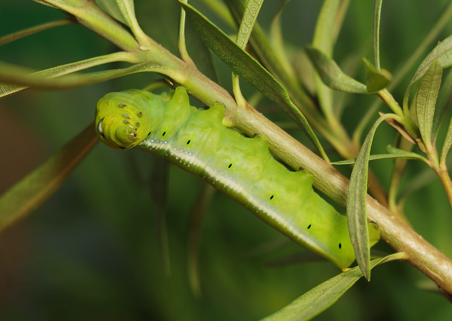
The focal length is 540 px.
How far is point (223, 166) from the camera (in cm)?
16.9
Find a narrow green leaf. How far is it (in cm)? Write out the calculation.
Pixel: (360, 202)
Endpoints: (366, 278), (380, 117)
Size in the image = sqrt((380 - 366)^2 + (278 - 117)^2) = 162 px
True size: about 3.5 cm
Depth = focal length * true size / size in the image = 540 * 3.5 / 162 = 11.7 cm
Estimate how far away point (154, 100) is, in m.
0.160
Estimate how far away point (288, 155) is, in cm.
14.0
